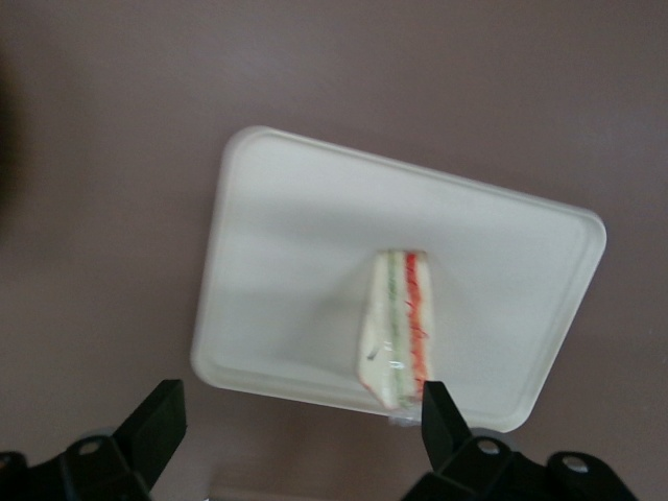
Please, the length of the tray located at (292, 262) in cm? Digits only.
38.2
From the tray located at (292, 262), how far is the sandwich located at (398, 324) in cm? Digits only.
11.6
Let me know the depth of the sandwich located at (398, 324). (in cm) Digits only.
35.3
